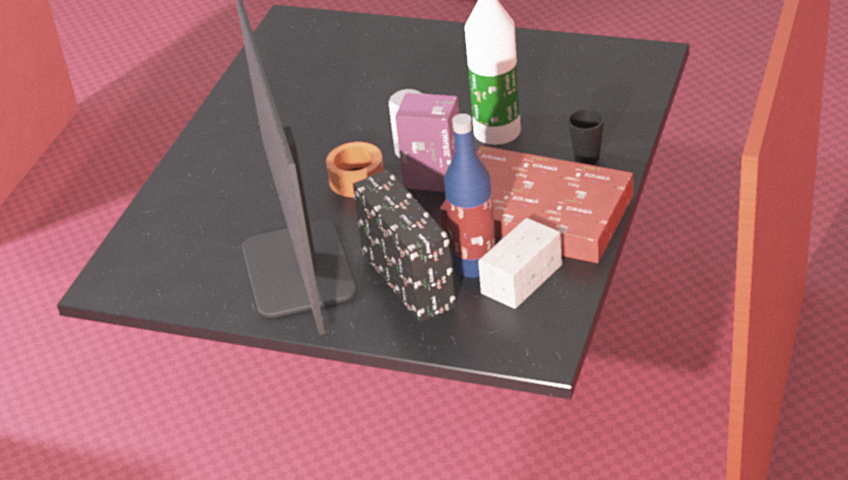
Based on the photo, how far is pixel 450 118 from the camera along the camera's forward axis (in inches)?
108.82

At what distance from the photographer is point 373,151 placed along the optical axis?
2.885 meters

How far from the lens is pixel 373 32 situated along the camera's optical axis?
10.805 feet

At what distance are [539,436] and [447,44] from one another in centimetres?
82.5

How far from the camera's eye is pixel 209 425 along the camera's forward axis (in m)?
3.306

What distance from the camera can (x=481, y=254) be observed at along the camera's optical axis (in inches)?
103.67

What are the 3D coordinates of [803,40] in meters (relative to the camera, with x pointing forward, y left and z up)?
(2.509, -0.607, 0.319)

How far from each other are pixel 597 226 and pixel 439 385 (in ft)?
2.625

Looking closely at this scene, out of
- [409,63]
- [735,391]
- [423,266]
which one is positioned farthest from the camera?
[409,63]

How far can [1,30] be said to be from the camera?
152.26 inches

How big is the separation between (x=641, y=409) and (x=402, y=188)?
895 mm

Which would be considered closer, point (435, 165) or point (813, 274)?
point (435, 165)

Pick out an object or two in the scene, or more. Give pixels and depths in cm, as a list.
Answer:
- box (520, 262): 256.9 cm

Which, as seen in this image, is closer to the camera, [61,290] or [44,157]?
[61,290]

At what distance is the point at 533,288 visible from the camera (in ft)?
8.586

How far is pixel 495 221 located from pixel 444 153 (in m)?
0.178

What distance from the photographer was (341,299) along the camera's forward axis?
2638mm

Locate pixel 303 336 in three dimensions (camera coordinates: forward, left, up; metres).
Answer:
(2.586, 0.199, -0.159)
